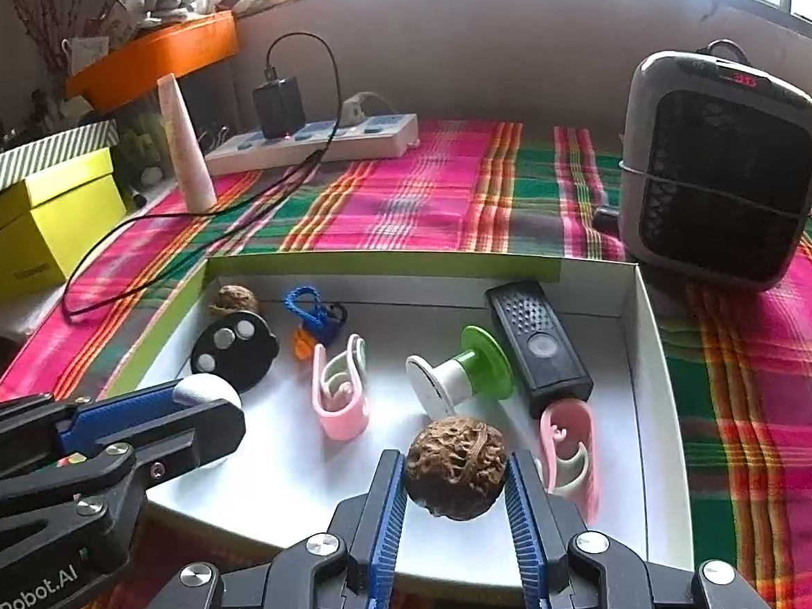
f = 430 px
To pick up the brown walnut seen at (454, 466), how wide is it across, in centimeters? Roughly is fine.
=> 3cm
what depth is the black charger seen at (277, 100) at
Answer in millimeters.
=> 372mm
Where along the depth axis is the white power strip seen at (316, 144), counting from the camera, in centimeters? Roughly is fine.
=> 38cm
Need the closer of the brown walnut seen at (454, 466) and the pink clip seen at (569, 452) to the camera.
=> the brown walnut
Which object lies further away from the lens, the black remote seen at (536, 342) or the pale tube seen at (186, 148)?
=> the pale tube
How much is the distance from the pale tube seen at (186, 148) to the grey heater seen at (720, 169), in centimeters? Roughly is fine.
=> 42cm
